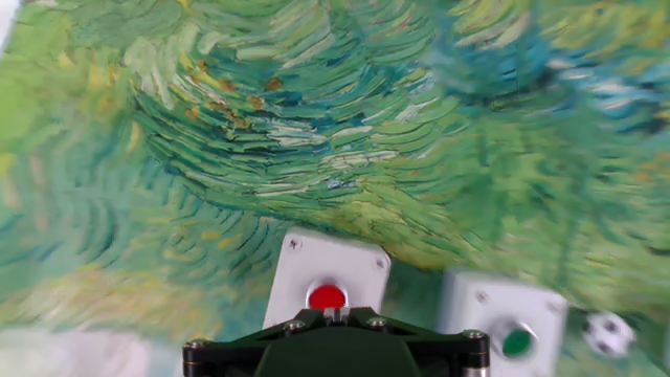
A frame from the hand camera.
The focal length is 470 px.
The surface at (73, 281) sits 0.388 meters from the camera.
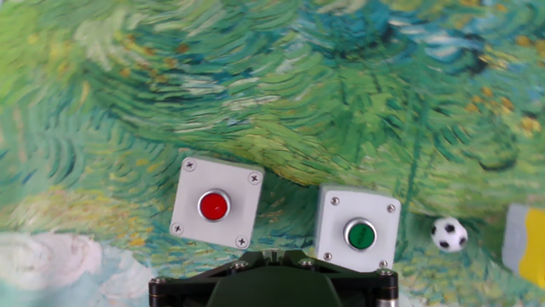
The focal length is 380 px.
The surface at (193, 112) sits 0.430 meters from the camera.
